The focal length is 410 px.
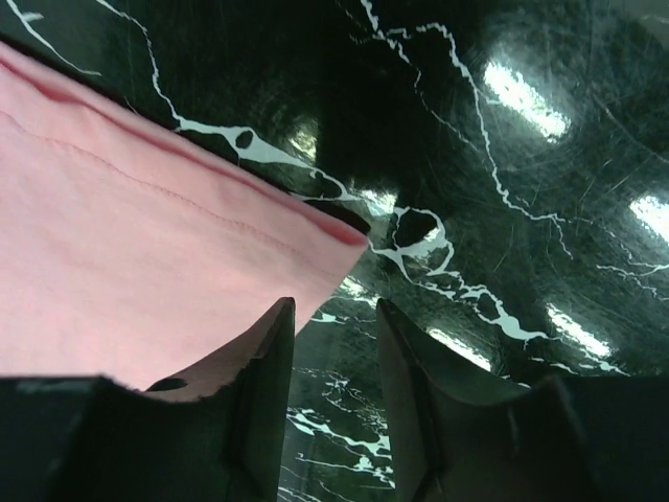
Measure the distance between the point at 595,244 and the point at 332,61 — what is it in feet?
0.328

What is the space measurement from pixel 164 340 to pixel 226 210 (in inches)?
3.81

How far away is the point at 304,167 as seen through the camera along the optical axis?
5.09 inches

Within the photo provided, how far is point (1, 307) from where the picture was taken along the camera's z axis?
0.210 m

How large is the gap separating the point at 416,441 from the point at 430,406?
0.046 ft

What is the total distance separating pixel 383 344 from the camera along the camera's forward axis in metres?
0.132

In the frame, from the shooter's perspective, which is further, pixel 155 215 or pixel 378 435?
pixel 378 435

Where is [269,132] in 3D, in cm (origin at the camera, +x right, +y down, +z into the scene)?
(-2.1, -3.7, 12.3)

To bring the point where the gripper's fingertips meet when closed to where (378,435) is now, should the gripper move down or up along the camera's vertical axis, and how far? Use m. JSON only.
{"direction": "down", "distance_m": 0.086}

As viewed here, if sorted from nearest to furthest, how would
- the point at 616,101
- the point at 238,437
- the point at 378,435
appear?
the point at 238,437 < the point at 616,101 < the point at 378,435

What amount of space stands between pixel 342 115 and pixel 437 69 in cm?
2.8

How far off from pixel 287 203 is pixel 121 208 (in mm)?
65

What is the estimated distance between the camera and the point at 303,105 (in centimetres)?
11.6

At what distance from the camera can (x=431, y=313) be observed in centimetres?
16.4

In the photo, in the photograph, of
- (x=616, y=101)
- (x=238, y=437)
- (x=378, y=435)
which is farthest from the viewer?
(x=378, y=435)

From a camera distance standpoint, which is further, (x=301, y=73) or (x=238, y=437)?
(x=301, y=73)

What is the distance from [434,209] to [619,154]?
5.2 centimetres

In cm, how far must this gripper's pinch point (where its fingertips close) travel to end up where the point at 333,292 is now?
1.6

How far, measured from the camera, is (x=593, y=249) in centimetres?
13.3

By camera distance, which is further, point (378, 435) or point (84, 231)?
point (378, 435)

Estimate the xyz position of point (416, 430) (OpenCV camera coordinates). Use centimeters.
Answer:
(1.5, 3.3, 7.7)

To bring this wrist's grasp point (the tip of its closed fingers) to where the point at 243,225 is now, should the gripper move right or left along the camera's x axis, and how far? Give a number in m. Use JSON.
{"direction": "left", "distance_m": 0.033}

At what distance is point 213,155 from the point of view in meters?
0.131

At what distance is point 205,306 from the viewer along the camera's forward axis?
0.183 m

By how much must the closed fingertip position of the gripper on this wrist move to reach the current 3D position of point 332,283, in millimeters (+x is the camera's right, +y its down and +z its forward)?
(0, -8, 12)

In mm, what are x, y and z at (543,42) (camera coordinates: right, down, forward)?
(49, -51, 97)

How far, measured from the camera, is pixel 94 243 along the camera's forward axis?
16.6 cm
